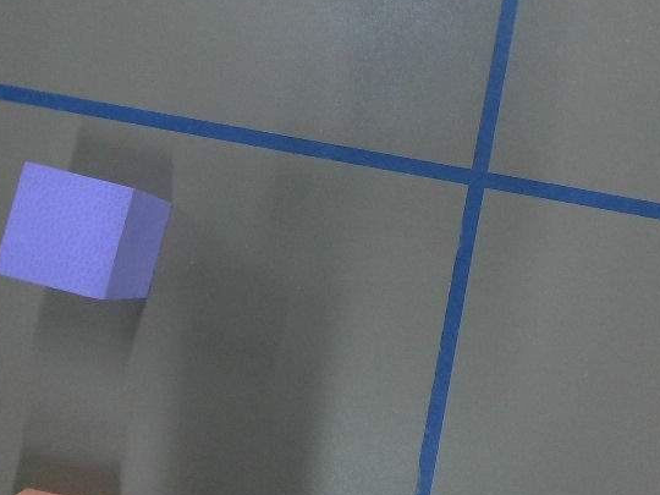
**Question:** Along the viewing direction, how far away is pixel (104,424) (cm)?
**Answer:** 35.3

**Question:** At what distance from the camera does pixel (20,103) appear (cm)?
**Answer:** 36.3

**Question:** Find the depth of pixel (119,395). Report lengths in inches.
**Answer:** 13.9

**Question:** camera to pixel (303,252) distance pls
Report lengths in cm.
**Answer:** 35.1

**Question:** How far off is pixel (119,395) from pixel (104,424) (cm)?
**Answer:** 2.0

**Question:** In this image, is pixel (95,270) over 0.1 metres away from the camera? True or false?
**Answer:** true

